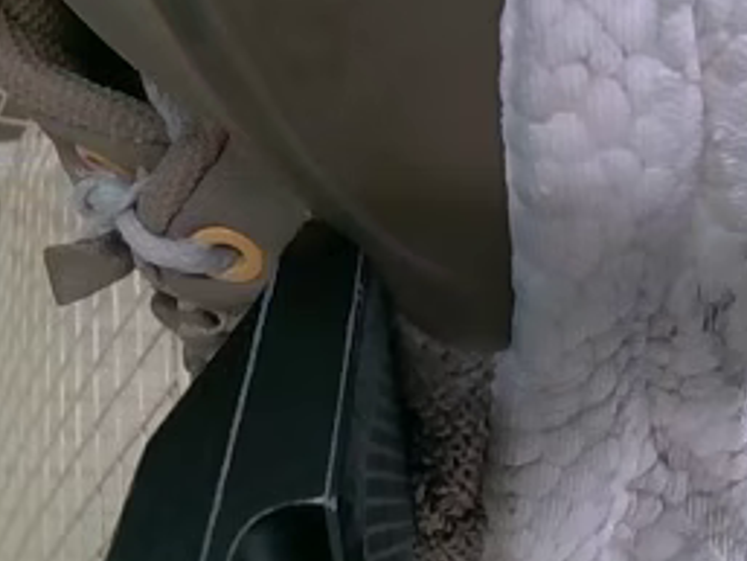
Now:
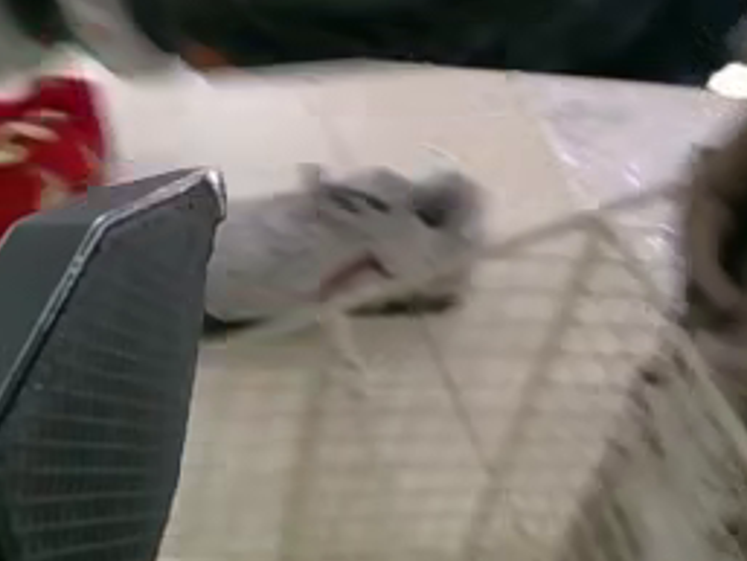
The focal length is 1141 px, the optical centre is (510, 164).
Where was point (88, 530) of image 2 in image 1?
on the gripper
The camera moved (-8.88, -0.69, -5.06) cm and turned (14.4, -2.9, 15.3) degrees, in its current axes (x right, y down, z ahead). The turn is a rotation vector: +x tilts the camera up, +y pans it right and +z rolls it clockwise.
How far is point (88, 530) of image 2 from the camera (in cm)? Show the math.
In image 1: it moves with the camera, so can't triangulate
Estimated depth ≈ 7.3 cm
